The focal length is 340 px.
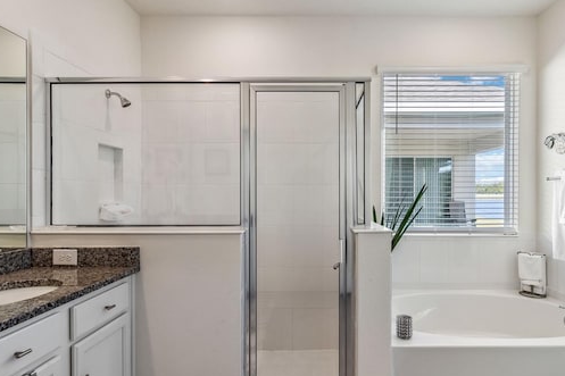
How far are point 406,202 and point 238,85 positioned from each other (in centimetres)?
161

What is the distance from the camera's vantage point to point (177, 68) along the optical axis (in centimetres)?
284

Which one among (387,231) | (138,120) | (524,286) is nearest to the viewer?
(387,231)

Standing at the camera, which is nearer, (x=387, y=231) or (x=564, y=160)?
(x=387, y=231)

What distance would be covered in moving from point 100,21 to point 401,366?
2.83 meters

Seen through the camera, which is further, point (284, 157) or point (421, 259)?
point (421, 259)

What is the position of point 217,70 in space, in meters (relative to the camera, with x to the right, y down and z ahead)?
(-0.51, -0.94, 2.80)

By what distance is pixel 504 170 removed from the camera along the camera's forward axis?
2584mm

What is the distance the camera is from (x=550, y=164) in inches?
94.0

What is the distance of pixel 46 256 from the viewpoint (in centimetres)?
178

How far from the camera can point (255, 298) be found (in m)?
1.83

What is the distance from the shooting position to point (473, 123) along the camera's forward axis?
2615 mm

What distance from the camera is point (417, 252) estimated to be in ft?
8.56

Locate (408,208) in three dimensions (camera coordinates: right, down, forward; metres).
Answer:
(1.02, 0.17, 2.63)

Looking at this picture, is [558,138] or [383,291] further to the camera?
[558,138]

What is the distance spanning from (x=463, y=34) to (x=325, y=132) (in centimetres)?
172

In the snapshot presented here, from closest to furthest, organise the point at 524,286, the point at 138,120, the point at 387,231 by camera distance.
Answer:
the point at 387,231 < the point at 138,120 < the point at 524,286

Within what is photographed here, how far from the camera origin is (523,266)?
2.43 metres

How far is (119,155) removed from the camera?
79.9 inches

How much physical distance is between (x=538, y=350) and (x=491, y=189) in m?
1.30

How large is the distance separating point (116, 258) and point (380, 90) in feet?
7.09

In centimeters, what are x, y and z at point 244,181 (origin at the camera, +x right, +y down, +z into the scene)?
(-19, -3, 183)

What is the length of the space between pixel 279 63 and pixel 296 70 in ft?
0.50
